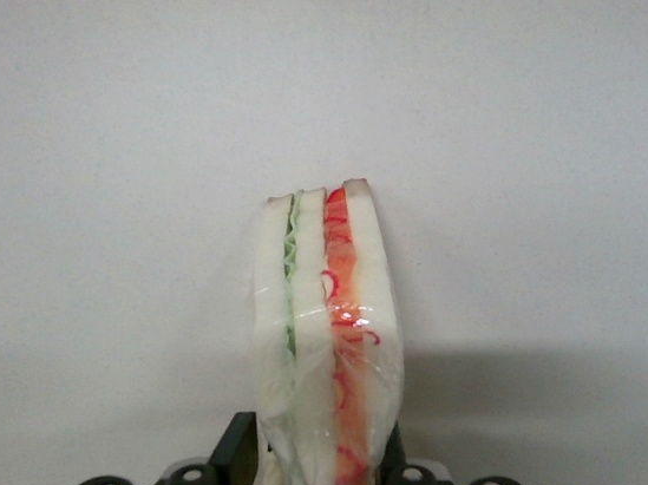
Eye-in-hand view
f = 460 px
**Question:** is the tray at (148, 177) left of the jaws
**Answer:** yes

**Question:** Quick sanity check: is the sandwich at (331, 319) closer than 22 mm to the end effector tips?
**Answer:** no

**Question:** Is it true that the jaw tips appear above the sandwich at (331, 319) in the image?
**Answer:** no

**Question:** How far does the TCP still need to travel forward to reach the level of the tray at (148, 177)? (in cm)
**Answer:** 6.1 cm

